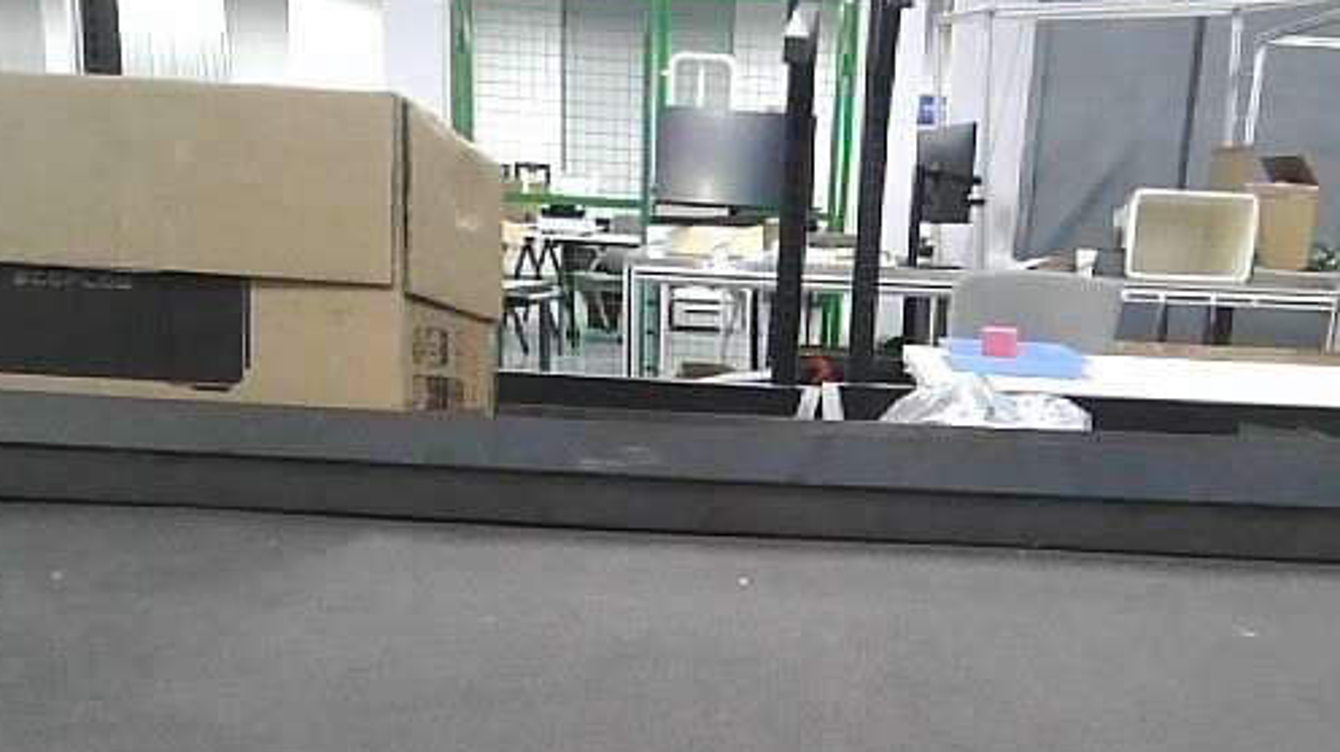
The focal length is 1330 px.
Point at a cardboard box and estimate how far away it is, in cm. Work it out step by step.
Pixel: (168, 238)
Opposite edges: (207, 396), (226, 86)
Size in pixels = sqrt((226 - 207)**2 + (396 - 86)**2) = 311 px
Physical size ~ 20.8 cm
Distance from the camera = focal length * physical size / size in pixels = 1330 * 20.8 / 311 = 89.0 cm
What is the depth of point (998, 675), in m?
0.69
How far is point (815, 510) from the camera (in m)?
0.93
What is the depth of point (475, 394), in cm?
110.2
